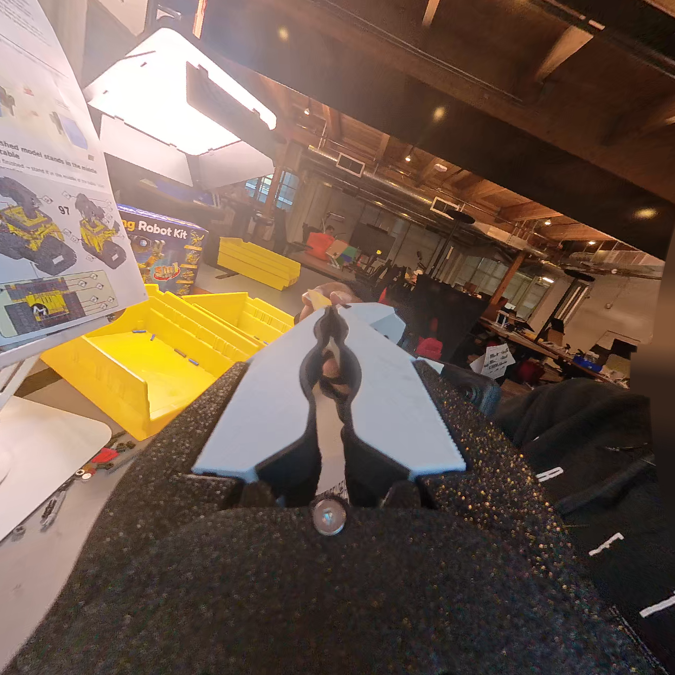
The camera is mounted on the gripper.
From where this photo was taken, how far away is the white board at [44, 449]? Maybe 315 mm.
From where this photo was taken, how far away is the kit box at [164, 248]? Maybe 626 mm.
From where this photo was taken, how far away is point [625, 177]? Maybe 3303 mm.
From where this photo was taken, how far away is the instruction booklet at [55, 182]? Maybe 261 mm.
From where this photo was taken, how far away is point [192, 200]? Maybe 668 mm.
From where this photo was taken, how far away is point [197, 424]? Maybe 74 mm.
